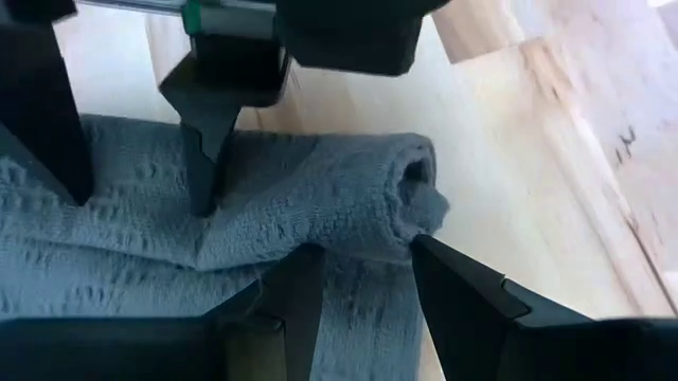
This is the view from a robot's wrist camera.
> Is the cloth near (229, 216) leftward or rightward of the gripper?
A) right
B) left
B
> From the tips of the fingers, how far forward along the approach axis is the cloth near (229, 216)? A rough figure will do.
26 mm
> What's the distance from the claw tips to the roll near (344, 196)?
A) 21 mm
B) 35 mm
A
